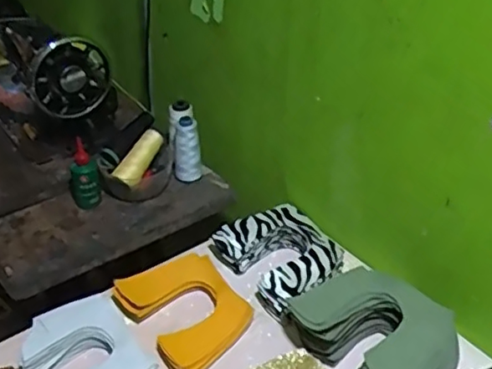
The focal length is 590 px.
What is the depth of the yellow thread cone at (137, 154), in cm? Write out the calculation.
Edges: (160, 133), (121, 182)
Real span ~ 10.1 cm
Apparent span = sqrt((160 - 121)**2 + (182 - 133)**2) = 63 px
Distance from the camera = focal length * real span / apparent span = 590 * 10.1 / 63 = 94.6 cm
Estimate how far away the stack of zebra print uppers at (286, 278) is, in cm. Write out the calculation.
Edges: (238, 218), (306, 291)
Real span ~ 13.6 cm
Apparent span = sqrt((306 - 238)**2 + (291 - 218)**2) = 100 px
Distance from the camera = focal length * real span / apparent span = 590 * 13.6 / 100 = 80.2 cm
